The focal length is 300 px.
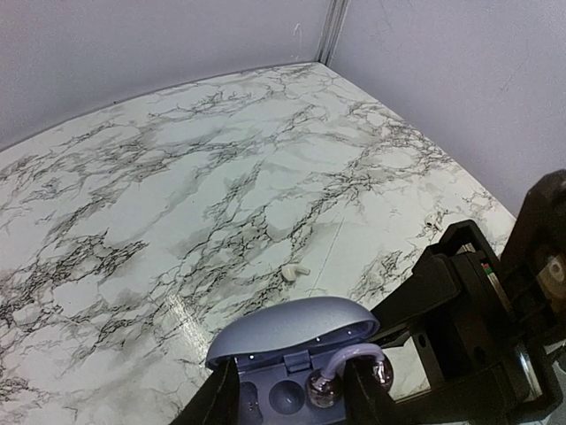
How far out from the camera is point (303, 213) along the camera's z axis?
0.374 meters

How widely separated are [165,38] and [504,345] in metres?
0.629

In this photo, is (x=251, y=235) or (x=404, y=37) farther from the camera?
(x=404, y=37)

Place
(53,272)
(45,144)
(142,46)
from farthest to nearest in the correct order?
(142,46)
(45,144)
(53,272)

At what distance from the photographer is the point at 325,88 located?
0.612 m

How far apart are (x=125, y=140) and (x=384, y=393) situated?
0.466 meters

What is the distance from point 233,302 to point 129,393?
0.137 m

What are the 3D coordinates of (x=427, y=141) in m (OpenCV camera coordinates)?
(0.287, -0.160, 0.558)

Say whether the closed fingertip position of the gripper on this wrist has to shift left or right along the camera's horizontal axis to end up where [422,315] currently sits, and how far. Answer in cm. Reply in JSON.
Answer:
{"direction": "right", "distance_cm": 5.4}

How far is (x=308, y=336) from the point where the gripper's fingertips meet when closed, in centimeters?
1.7

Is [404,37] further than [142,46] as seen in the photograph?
Yes

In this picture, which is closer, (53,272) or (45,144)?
(53,272)

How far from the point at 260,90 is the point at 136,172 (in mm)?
304

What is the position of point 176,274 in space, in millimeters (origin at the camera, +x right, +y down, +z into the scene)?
(-117, 58, 293)

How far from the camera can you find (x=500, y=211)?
1.538 feet

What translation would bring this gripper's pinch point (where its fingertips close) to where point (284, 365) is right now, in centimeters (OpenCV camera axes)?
(-0.3, 0.1, 1.0)

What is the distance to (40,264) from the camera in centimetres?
25.9

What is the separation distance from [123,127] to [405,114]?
0.595 meters

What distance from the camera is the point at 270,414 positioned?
0.305ft

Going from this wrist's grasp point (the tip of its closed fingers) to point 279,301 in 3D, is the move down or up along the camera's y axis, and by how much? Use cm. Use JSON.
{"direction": "down", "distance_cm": 3.1}

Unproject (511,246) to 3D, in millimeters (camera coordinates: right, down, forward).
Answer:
(65, 8, 70)

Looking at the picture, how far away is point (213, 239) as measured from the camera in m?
0.327

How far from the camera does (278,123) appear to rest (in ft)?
1.603

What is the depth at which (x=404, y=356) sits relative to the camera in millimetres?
277

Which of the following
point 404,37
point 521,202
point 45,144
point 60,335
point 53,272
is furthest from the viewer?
point 404,37

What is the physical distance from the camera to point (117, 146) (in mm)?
392

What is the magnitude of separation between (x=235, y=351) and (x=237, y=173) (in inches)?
12.93
